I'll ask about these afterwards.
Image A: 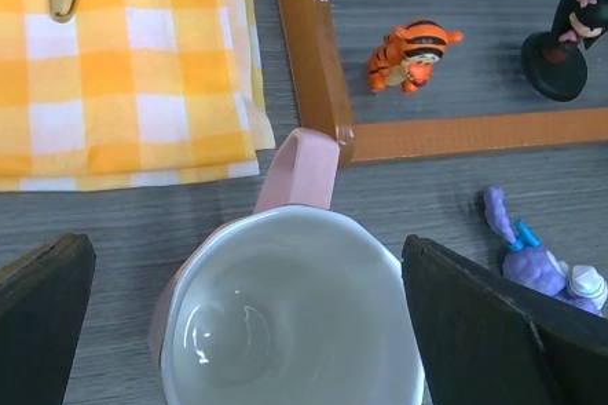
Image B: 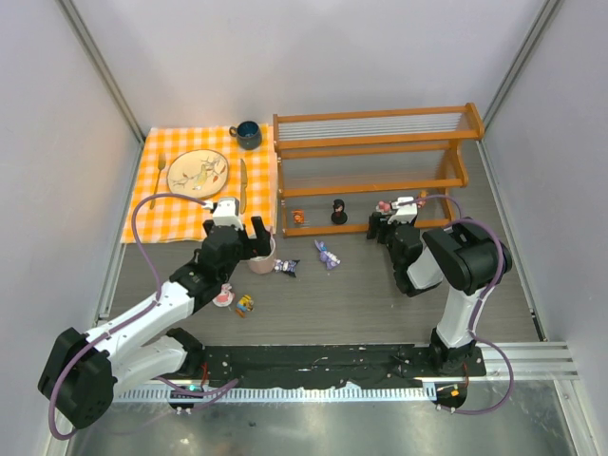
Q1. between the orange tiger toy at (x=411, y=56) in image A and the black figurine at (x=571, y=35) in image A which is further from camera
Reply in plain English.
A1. Looking at the orange tiger toy at (x=411, y=56) in image A and the black figurine at (x=571, y=35) in image A, the one further back is the black figurine.

